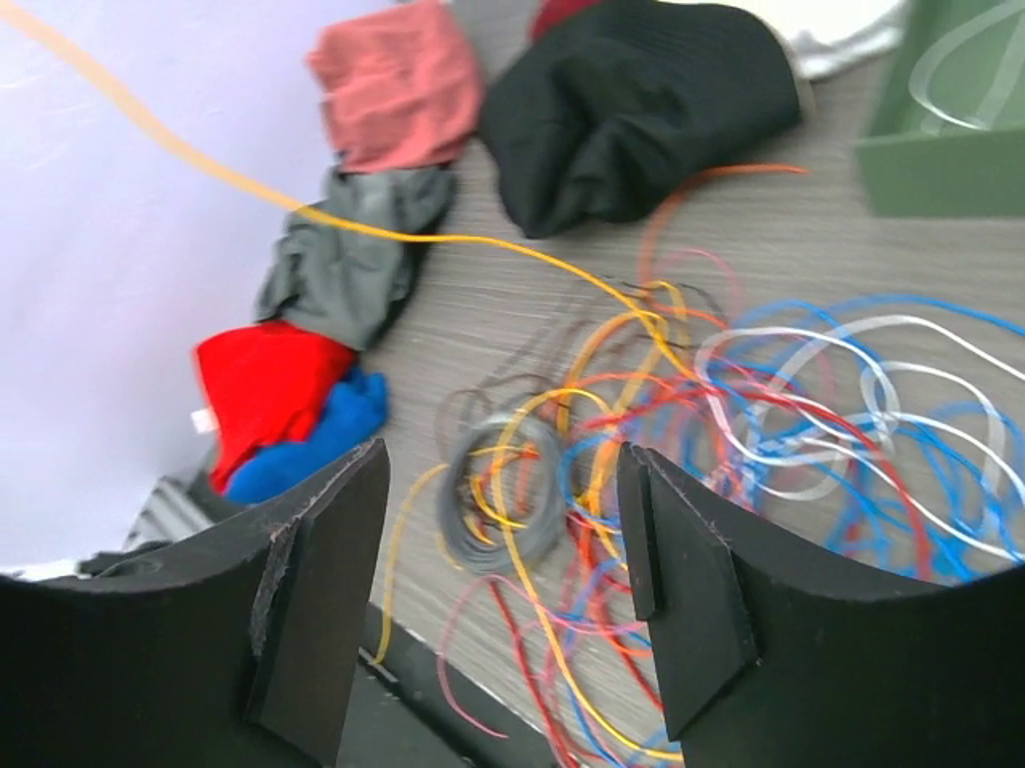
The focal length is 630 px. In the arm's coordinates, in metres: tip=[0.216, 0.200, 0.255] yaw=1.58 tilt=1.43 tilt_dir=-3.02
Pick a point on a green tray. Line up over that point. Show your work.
Green tray: pixel (926, 167)
Going straight down, the gripper lands at: (784, 610)
Gap right in the picture: about 0.125 m
Gap up in the picture: about 0.200 m
Picture right, in the arm's axes = (cos(yaw), sin(yaw)) = (cos(1.58), sin(1.58)) = (-0.009, 1.000)
Picture up, in the arm's axes = (-sin(yaw), cos(yaw)) = (-1.000, -0.009)
Move = gap right * picture right + gap up * picture up = 0.125 * (-0.009, 1.000) + 0.200 * (-1.000, -0.009) = (-0.201, 0.123) m
Goal = tip + move = (0.216, 0.200) + (-0.201, 0.123) = (0.015, 0.323) m
Length of the move = sqrt((-0.201)^2 + 0.123^2) = 0.236 m
Lined up before moving (within 0.02 m)? 0.236 >= 0.02, so no
